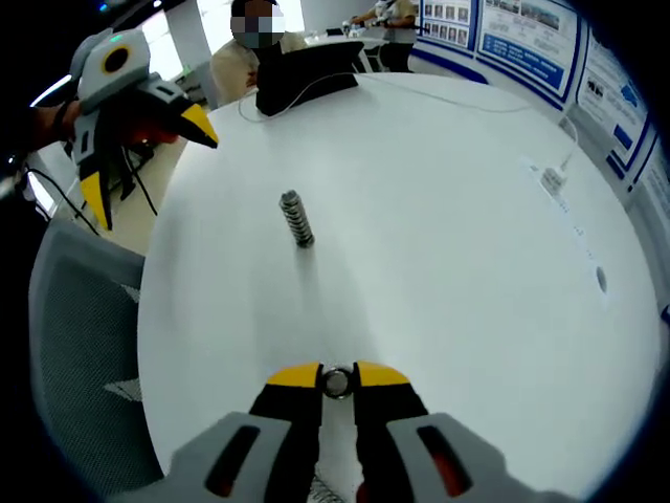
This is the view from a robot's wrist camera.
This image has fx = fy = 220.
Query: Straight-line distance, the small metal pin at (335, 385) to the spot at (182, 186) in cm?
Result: 34.2
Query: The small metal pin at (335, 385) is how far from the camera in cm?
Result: 9.4
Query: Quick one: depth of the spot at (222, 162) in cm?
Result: 27.6
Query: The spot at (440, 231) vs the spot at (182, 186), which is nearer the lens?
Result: spot at (440, 231)
